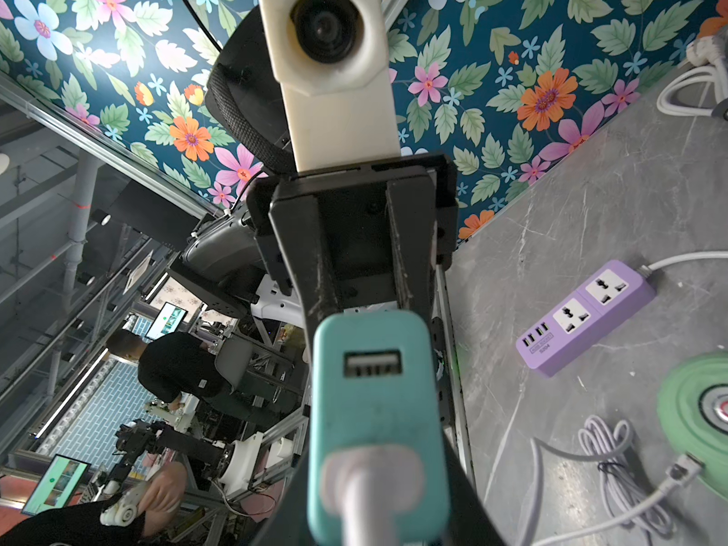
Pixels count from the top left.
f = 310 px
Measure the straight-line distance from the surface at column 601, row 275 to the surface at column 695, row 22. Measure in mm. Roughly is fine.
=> Around 447 mm
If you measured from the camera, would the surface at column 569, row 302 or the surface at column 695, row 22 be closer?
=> The surface at column 569, row 302
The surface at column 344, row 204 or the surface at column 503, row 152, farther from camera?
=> The surface at column 503, row 152
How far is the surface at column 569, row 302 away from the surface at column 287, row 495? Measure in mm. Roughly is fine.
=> Around 423 mm
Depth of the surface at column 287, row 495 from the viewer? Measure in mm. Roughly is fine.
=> Around 72 mm
